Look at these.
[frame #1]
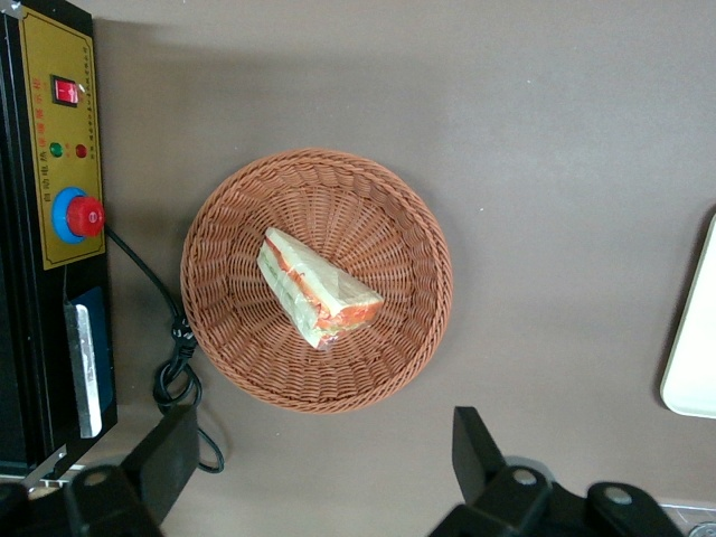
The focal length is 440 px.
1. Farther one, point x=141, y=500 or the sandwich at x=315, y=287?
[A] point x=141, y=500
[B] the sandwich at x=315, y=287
B
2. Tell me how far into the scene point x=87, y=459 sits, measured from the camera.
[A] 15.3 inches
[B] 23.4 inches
B
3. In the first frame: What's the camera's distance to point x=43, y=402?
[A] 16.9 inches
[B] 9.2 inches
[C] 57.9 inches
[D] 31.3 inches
A
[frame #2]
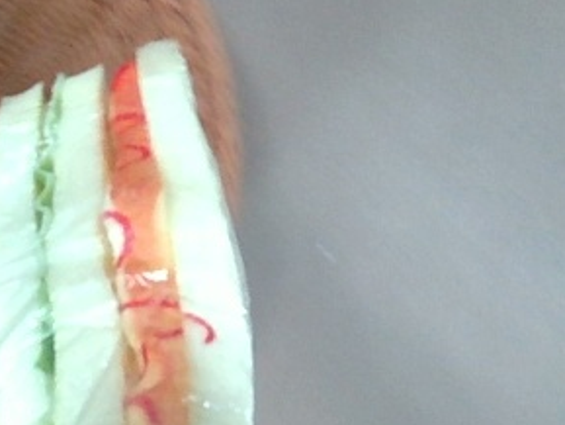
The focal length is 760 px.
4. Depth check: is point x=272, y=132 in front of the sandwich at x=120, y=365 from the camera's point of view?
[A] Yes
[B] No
B
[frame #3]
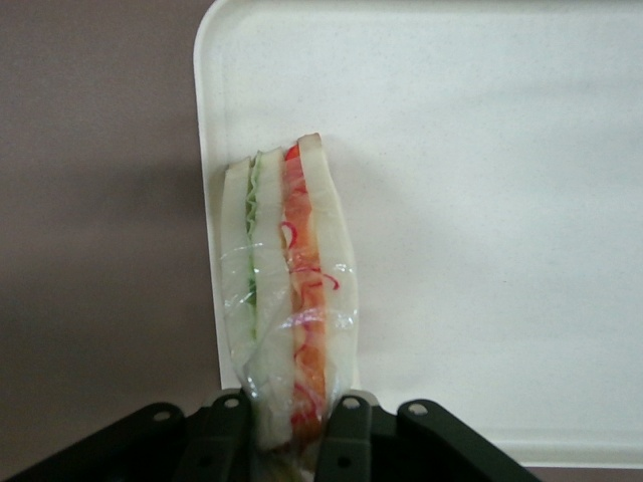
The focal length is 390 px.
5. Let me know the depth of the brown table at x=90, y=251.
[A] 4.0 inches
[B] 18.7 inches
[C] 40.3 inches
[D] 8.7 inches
D
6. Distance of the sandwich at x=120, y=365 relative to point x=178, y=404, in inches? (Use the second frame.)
0.5 inches.
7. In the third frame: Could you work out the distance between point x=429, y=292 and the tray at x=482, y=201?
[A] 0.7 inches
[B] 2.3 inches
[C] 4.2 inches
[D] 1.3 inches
B
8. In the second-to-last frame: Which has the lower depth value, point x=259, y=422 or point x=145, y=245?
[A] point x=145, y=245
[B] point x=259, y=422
A
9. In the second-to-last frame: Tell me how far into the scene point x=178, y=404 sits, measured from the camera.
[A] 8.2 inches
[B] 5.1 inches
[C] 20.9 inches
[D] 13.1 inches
B
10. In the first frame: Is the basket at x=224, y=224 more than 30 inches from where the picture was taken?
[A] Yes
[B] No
B
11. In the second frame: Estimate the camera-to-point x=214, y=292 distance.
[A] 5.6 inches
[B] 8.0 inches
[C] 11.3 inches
A
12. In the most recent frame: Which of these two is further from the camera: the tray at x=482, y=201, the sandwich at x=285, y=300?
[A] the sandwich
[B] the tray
B
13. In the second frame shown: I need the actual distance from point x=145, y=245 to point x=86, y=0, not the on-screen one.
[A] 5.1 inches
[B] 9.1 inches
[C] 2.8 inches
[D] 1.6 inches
B
